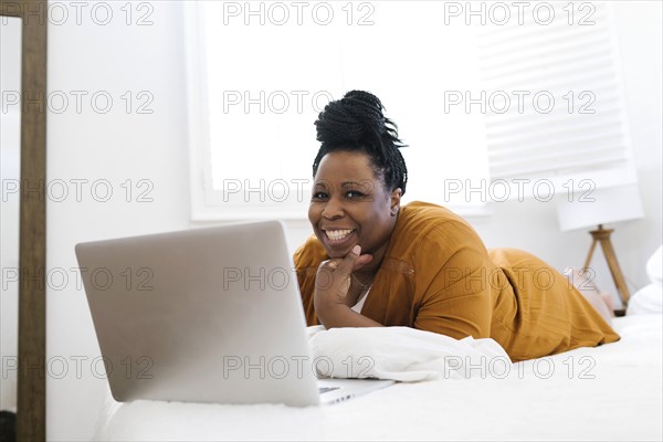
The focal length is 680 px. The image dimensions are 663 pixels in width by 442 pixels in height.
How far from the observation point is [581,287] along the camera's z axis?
2.13 metres

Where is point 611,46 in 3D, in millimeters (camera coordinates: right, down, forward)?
(1098, -682, 2682)

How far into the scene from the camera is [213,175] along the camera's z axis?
2.44m

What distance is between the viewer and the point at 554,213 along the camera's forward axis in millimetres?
2820

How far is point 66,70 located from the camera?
2344mm

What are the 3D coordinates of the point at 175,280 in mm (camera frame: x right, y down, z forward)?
(-195, 74, 853)

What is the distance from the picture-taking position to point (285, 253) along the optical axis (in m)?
0.79

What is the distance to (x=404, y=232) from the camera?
145cm

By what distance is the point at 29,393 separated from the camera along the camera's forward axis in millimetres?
2141

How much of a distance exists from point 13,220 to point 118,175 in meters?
0.36

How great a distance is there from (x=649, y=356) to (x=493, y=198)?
1.45 m

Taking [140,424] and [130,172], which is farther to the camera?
[130,172]

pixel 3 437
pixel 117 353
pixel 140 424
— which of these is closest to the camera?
pixel 140 424

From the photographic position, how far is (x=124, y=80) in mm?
2396

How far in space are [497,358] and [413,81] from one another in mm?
1772

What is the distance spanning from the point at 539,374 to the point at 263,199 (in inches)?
58.9

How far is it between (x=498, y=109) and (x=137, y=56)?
1405 mm

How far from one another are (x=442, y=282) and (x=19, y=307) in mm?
1478

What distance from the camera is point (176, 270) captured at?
85 centimetres

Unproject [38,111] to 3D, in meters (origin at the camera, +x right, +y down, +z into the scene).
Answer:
(-0.96, -0.36, 2.25)

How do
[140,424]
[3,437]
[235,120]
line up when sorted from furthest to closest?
1. [235,120]
2. [3,437]
3. [140,424]

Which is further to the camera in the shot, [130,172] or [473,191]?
[473,191]
